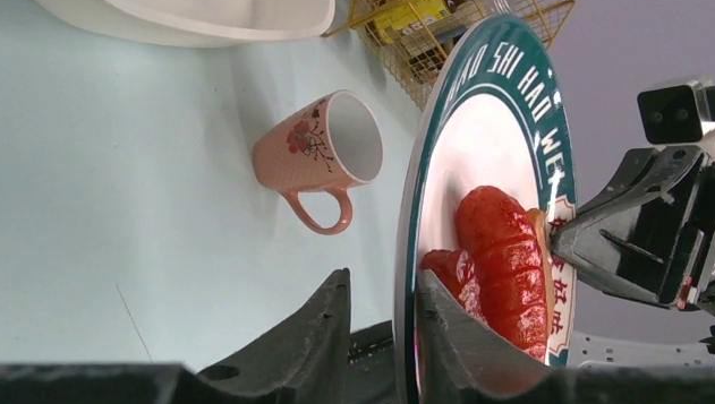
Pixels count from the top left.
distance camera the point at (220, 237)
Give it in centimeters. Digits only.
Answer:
41.3
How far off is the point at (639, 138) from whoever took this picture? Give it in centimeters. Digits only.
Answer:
79.2
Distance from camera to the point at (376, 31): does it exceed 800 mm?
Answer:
nope
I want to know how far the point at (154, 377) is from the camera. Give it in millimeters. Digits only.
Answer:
35
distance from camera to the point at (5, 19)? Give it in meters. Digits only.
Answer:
0.318
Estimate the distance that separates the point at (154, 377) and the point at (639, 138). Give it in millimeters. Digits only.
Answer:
909
